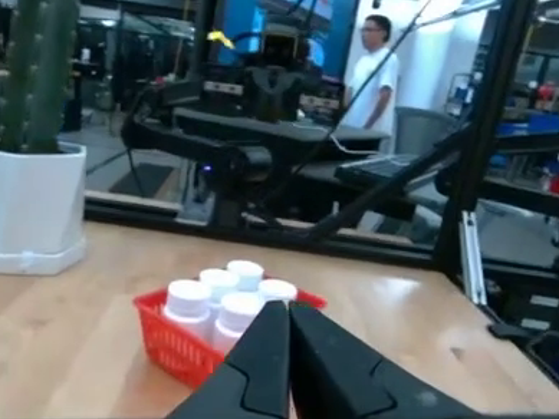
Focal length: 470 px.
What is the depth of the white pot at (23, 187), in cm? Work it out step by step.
True span ≈ 13.6 cm
Edges: (21, 273), (22, 155)
Span in pixels = √((22 − 21)² + (273 − 155)²) = 118 px
Distance from the camera = focal length × true span / span in pixels = 470 × 13.6 / 118 = 54.2 cm
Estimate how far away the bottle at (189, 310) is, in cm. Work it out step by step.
True span ≈ 3.9 cm
Edges: (163, 310), (209, 310)
Span in pixels = 209 − 163 = 46 px
Distance from the camera = focal length × true span / span in pixels = 470 × 3.9 / 46 = 39.8 cm
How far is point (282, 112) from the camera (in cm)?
57.1
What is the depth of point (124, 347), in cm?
42.7
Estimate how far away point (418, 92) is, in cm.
357.0
